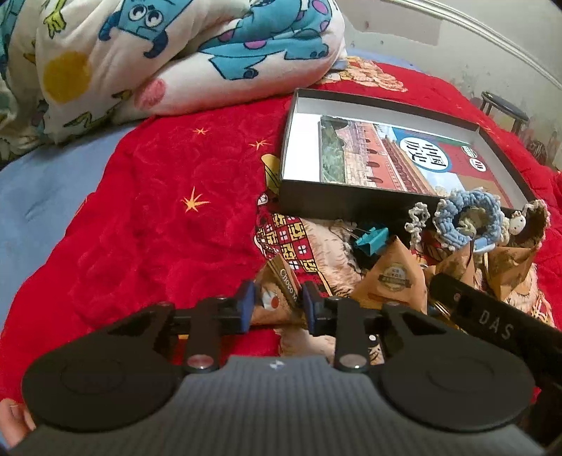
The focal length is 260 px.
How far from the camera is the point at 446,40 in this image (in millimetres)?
940

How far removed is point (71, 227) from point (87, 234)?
1.12 inches

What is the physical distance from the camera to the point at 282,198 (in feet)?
0.725

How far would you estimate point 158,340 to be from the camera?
0.228ft

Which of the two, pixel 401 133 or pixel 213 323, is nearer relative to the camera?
pixel 213 323

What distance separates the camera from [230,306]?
104 millimetres

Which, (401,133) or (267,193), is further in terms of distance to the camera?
(401,133)

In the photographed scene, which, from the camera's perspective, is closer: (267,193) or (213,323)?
(213,323)

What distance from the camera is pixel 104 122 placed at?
379 mm

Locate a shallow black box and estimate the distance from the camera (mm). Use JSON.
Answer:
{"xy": [351, 207], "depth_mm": 217}

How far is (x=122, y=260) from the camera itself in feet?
0.614

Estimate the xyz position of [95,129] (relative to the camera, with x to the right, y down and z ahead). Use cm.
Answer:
(-34.1, -17.4, 38.0)

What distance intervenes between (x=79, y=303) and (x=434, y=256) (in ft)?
0.985

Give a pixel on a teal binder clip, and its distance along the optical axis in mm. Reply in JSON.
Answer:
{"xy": [372, 239], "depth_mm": 193}

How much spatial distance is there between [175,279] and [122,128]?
0.357 metres

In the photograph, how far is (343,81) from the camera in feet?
1.675

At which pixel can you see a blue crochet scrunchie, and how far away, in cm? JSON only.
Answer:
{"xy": [467, 214], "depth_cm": 19.0}

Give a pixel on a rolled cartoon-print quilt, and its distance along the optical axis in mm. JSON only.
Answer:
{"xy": [158, 56], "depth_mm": 313}

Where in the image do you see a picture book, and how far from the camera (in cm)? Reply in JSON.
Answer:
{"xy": [393, 154], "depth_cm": 30.2}

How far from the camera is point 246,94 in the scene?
1.266ft

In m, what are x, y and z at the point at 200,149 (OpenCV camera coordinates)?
(-0.091, -0.087, 0.292)

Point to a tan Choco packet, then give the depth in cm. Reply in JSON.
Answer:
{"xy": [281, 291], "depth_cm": 13.7}

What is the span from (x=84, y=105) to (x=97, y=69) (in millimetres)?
66
